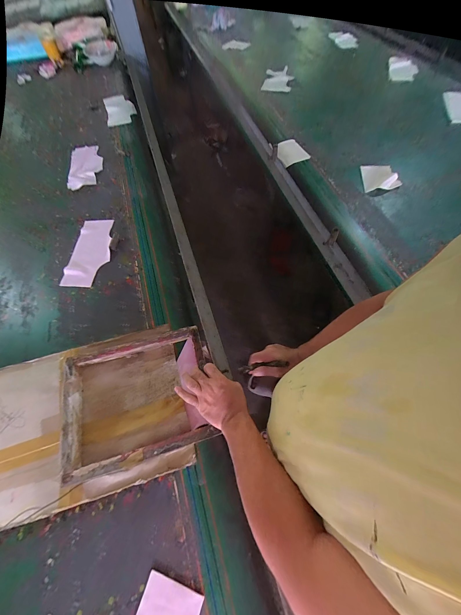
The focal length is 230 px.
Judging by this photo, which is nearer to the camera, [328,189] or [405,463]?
[405,463]

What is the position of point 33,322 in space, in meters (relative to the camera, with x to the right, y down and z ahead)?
(-0.577, 0.043, 0.678)

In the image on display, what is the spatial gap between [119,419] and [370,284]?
0.76 m

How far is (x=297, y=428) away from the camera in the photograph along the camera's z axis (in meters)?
0.35

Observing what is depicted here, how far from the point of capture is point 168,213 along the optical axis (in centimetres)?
84.1

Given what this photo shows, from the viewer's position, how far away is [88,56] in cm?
142.6

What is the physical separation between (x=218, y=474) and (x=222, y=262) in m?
1.37

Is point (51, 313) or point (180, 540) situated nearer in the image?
point (180, 540)

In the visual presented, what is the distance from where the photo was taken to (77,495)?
1.590ft

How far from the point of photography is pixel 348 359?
12.25 inches

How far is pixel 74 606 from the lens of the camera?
0.42 metres

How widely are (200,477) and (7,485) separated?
16.40 inches

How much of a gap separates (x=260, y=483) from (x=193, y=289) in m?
0.51

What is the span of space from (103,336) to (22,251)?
471 mm

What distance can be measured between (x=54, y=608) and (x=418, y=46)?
2.42 metres

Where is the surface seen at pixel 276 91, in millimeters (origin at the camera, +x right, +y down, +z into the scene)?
(290, -1372, 1469)

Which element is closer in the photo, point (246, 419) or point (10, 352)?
point (246, 419)

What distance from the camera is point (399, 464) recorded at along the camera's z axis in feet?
0.65

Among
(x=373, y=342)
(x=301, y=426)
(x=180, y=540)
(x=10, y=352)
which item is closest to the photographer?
(x=373, y=342)

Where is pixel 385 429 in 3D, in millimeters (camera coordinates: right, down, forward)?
(150, 118, 223)

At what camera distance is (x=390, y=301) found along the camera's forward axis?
1.052 ft

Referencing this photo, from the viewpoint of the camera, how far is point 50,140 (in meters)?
1.08

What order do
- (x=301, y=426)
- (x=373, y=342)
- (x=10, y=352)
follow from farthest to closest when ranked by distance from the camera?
(x=10, y=352), (x=301, y=426), (x=373, y=342)
